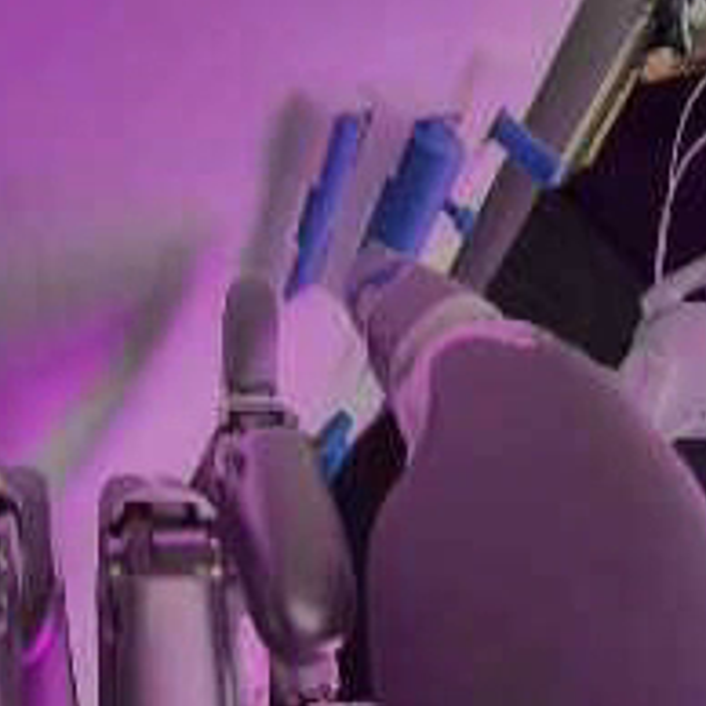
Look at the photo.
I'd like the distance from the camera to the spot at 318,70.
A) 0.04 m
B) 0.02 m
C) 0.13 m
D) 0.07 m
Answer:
C)
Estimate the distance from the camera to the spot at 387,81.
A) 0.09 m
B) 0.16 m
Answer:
B)
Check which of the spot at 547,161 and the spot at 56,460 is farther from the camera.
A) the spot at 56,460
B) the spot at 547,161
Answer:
B)
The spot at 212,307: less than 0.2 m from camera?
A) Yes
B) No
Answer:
A)
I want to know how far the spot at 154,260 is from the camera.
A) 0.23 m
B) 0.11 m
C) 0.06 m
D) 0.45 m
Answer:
B)
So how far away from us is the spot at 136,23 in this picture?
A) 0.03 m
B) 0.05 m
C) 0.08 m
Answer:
C)
